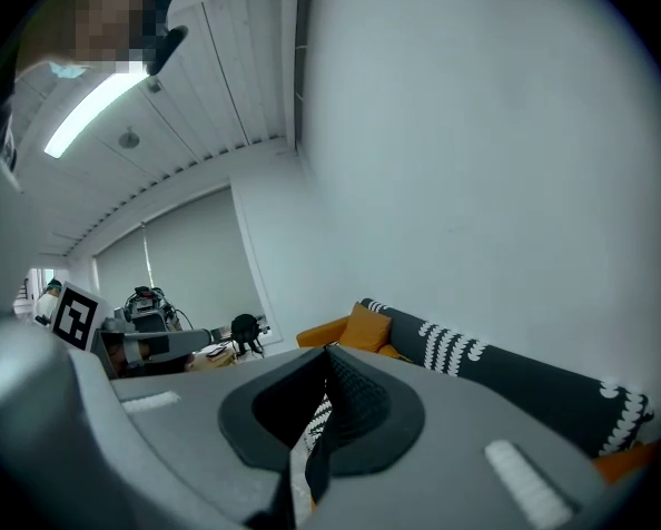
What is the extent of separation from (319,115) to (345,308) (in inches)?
77.50

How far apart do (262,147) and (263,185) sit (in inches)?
21.66

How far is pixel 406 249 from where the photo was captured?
27.43 inches

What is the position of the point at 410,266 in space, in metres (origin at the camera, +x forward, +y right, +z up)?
(0.706, 0.352, -0.007)

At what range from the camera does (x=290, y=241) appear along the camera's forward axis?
1.935m

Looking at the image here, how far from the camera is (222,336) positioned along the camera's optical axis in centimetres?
195.2

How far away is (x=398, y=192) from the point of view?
0.631 m

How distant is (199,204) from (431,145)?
265.3 centimetres

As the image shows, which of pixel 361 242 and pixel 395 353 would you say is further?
pixel 361 242

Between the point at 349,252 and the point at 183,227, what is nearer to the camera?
the point at 349,252

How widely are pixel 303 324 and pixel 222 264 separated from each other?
4.259 ft

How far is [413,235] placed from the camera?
24.86 inches

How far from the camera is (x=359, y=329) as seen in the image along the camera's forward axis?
103.1cm

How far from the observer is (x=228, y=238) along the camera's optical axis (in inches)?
77.99

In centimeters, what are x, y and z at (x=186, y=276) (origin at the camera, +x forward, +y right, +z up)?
(188.4, -196.9, -15.7)

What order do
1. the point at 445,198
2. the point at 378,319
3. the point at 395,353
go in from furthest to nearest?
the point at 378,319 → the point at 395,353 → the point at 445,198

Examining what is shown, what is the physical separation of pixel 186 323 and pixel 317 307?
1865 millimetres

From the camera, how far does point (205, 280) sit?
1.925 meters

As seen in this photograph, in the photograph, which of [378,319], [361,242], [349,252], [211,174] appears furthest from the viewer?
[211,174]

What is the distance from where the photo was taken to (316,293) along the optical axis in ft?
6.453

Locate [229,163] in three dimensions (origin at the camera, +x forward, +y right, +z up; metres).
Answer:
(1.797, -1.302, 1.324)

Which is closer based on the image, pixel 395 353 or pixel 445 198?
pixel 445 198

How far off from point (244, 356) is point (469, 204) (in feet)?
7.647
